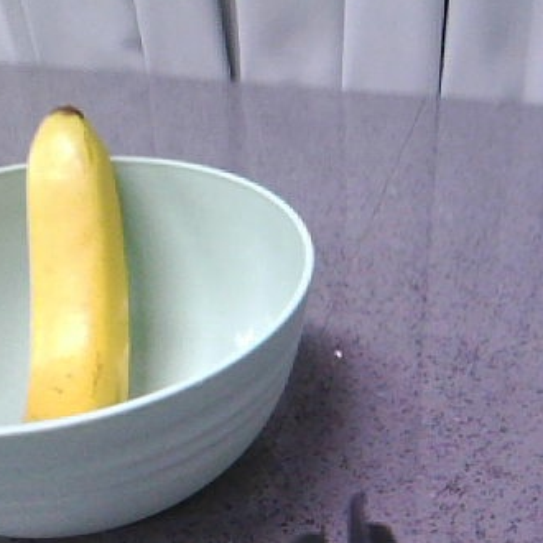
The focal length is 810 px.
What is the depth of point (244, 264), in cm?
37.6
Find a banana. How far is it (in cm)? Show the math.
Location: (79, 278)
Opposite edges: (30, 264), (125, 264)
Apparent span = 125 - 30 = 95 px
True span ≈ 4.0 cm
Depth = focal length · true span / apparent span = 810 · 4.0 / 95 = 34.1 cm
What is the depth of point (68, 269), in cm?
34.5
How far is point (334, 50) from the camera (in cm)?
73.6
